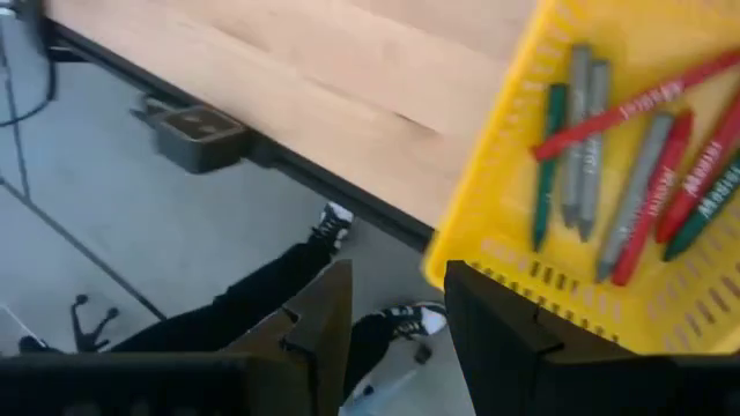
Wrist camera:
**Question:** What is the depth gap between the gripper fingertips and the yellow bin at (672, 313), along the approach direction only? Use a full sentence.
**Answer:** The approach-axis offset between the TCP and the yellow bin is 1.7in.

**Question:** To line the hand up with the crayon at (659, 128), how far left or right, and how far up or down? Use a full sentence.
**Answer:** You point straight at the crayon at (659, 128) after moving 4.6in to the right and 1.3in up.

**Question:** tcp to the crayon at (659, 128) along the approach axis, how far
Use a full sentence.
**Answer:** The crayon at (659, 128) lies ahead of the gripper tips, along the gripper axis, by 2.7in.

**Question:** From the jaws, how far left or right is the yellow bin? Use a full sentence.
**Answer:** The arm's lateral step to align the jaws with the yellow bin is 4.9in to the right.

**Question:** on the wrist cam picture how far up or down is the yellow bin from where the fingers aim
Use a full sentence.
**Answer:** Viewed through the wrist-mounted camera, the yellow bin is displaced vertically from the gripper's boresight by 1.7in down.

